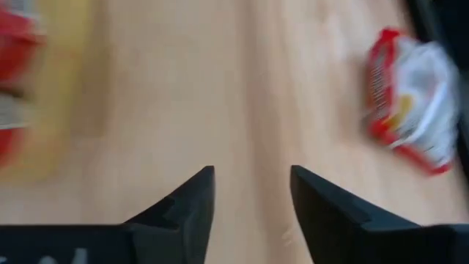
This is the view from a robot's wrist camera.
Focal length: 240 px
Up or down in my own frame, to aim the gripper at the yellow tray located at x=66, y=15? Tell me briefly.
You'd move up.
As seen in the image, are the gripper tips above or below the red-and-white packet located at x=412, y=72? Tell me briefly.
In the image, the gripper tips are below the red-and-white packet located at x=412, y=72.
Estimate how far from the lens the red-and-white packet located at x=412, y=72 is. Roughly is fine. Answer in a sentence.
The red-and-white packet located at x=412, y=72 sits 240 mm from the camera.
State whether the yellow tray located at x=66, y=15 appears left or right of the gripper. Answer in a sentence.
Relative to the gripper, the yellow tray is on the left.
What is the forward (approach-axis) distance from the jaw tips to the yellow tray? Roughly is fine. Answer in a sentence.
For the fingertips to be even with the yellow tray, the arm must advance 105 mm.
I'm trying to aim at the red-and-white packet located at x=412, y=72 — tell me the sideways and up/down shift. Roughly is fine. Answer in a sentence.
The sideways and vertical offset from the gripper's axis to the red-and-white packet located at x=412, y=72 is 173 mm to the right and 30 mm up.
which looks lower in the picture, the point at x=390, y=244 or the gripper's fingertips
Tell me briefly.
In the picture, the point at x=390, y=244 appears lower than the gripper's fingertips.
